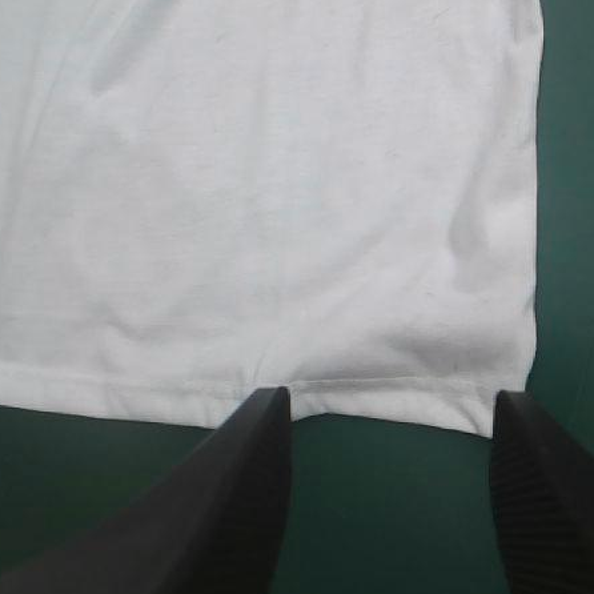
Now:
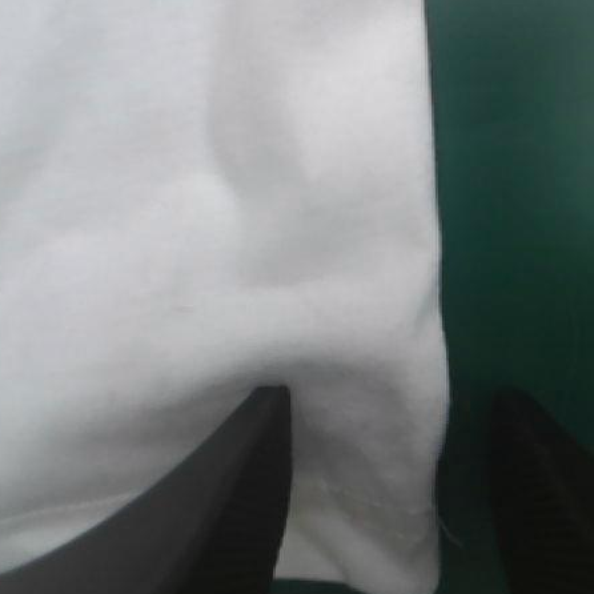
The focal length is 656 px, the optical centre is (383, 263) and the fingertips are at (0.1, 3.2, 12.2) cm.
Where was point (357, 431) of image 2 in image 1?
[494, 358]
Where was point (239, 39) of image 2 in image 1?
[467, 201]
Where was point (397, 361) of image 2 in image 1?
[515, 325]
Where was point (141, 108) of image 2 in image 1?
[424, 223]
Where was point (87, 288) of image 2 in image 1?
[390, 286]
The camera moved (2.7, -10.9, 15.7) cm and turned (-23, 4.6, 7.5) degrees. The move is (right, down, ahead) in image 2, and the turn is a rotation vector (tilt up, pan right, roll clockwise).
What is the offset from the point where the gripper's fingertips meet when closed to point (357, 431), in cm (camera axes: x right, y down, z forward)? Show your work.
Match in image 1: (494, 358)
Lens distortion: small
With the camera's turn undone = (494, 358) rotated by (23, -4.6, -7.5) degrees = (436, 79)
Shift in y = 79 - 431 = -352 px
Pixels from centre = 79 - 263 = -184 px
Depth = (focal length × move down - pixels from centre × move ahead) / shift = (656 × (-10.9) - (-184) × 15.7) / (-352) = (-7150.4 - (-2888.8)) / (-352) = -4261.6 / (-352) = 12.1 cm
Right of the camera = (x - centre x) × depth / focal length = (357 - 383) × 12.1 / 656 = -0.5 cm
Down from the camera = (y - centre y) × depth / focal length = (431 - 263) × 12.1 / 656 = 3.1 cm
Offset = (right, down, depth) - fingertips = (-0.5, 3.1, 12.1) - (0.1, 3.2, 12.2) = (-0.6, -0.1, -0.1) cm
Between the fingers? yes
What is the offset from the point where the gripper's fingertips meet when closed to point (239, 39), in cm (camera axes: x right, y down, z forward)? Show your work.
Match in image 1: (467, 201)
Lens distortion: small
With the camera's turn undone = (467, 201) rotated by (23, -4.6, -7.5) degrees = (392, -98)
Shift in x = 392 - 239 = 153 px
Pixels from centre = 392 - 383 = 9 px
Depth = (focal length × move right - pixels from centre × move ahead) / shift = (656 × 2.7 - 9 × 15.7) / 153 = (1771.2 - 141.3) / 153 = 1629.9 / 153 = 10.7 cm
Right of the camera = (x - centre x) × depth / focal length = (239 - 383) × 10.7 / 656 = -2.3 cm
Down from the camera = (y - centre y) × depth / focal length = (39 - 263) × 10.7 / 656 = -3.7 cm
Offset = (right, down, depth) - fingertips = (-2.3, -3.7, 10.7) - (0.1, 3.2, 12.2) = (-2.4, -6.9, -1.5) cm
Between the fingers? no
